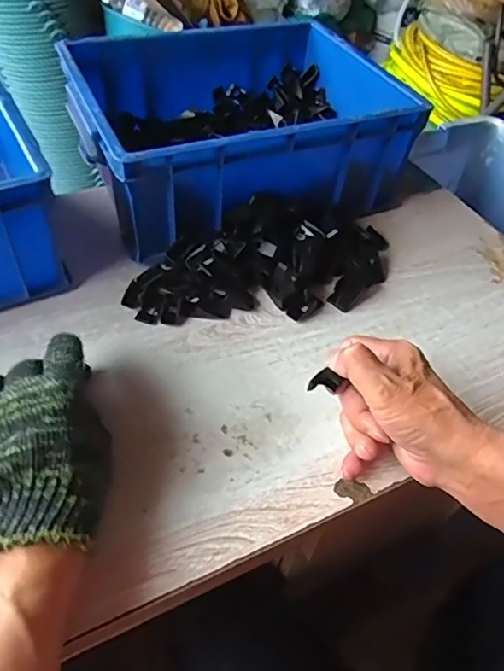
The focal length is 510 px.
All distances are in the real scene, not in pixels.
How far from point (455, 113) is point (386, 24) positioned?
89.6cm

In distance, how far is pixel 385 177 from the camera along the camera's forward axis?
60.0 centimetres

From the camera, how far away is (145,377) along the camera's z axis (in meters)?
0.441

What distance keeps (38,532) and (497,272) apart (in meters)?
0.508

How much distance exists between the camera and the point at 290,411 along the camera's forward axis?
42.8cm

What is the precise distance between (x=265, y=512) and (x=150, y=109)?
1.698 feet

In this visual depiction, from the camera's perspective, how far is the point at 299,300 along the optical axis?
50.0 cm

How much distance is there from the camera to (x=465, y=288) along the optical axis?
0.541 metres

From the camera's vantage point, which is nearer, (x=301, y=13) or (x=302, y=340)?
(x=302, y=340)

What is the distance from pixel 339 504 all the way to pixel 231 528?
8.1cm

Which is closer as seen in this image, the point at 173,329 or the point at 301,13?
the point at 173,329

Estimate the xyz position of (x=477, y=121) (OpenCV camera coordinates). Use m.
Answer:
(0.398, -0.379, 0.910)

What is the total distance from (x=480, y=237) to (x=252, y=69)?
362 mm

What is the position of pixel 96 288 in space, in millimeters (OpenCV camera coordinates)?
(-154, -46, 510)

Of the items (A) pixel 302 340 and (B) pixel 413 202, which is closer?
(A) pixel 302 340

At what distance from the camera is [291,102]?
26.88 inches

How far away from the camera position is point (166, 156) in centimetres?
45.0

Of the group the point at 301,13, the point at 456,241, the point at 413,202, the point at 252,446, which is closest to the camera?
the point at 252,446

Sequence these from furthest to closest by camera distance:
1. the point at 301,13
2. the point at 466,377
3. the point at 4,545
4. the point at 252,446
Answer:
the point at 301,13, the point at 466,377, the point at 252,446, the point at 4,545

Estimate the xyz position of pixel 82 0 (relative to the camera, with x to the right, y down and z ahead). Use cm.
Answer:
(-43.5, -85.9, 131.8)

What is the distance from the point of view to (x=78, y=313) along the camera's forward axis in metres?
0.480

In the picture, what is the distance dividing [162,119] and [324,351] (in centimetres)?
39.3

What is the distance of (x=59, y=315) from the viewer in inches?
18.78
